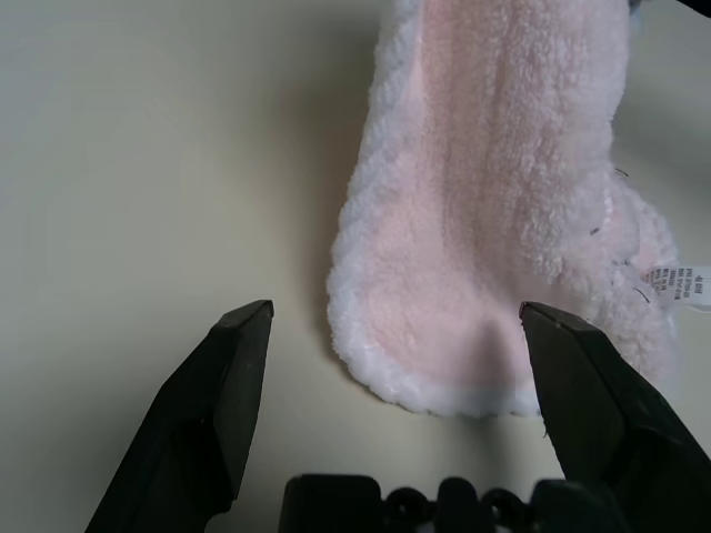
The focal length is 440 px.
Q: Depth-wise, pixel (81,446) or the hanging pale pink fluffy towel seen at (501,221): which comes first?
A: pixel (81,446)
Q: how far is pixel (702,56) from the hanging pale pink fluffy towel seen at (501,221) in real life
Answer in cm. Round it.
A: 46 cm
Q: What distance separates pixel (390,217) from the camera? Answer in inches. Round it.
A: 5 in
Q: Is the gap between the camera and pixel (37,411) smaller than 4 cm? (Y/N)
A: N
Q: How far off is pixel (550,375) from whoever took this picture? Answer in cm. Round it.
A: 10 cm
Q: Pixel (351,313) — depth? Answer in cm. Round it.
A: 12 cm
